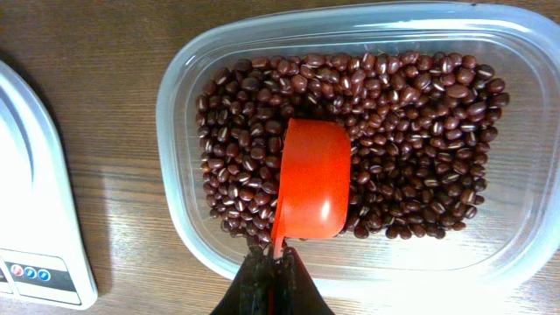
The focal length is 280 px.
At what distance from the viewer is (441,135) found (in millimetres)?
138

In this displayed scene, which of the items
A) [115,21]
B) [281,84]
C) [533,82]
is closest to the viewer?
[281,84]

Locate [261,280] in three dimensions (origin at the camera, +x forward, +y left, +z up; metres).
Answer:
(0.070, 0.004, -0.031)

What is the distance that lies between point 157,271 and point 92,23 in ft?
0.650

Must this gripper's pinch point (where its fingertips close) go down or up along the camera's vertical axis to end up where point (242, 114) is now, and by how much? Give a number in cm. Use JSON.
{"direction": "up", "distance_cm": 5.5}

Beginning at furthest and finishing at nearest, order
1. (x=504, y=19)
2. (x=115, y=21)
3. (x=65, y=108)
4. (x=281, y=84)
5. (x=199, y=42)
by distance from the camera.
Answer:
(x=65, y=108) → (x=115, y=21) → (x=281, y=84) → (x=199, y=42) → (x=504, y=19)

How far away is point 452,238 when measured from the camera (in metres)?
0.185

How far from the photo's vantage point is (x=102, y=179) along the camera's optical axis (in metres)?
0.227

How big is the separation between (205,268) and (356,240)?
0.403ft

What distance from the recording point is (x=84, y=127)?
217mm

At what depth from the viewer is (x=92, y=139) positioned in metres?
0.219

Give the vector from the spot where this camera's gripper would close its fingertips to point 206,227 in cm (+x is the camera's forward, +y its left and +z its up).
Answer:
(4.4, 3.5, 0.0)

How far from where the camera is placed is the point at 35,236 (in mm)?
226

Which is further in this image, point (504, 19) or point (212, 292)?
point (212, 292)

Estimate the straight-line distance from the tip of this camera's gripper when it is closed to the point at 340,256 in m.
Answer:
0.124

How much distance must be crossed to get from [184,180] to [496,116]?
14.1 cm

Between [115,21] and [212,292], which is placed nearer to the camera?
[115,21]

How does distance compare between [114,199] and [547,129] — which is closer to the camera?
[547,129]

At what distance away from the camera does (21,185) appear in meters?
0.197

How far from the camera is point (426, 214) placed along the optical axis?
141 millimetres

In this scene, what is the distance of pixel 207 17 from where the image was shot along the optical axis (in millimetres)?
179

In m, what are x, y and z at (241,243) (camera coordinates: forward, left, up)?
(0.149, 0.019, -0.045)

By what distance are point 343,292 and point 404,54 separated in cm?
17.1

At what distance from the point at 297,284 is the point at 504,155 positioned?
0.167 m

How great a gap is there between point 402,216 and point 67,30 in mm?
250

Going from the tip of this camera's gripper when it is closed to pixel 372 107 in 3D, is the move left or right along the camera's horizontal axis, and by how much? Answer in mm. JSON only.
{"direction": "right", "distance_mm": 45}

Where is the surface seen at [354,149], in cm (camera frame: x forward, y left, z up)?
(13.8, -3.8, 0.4)
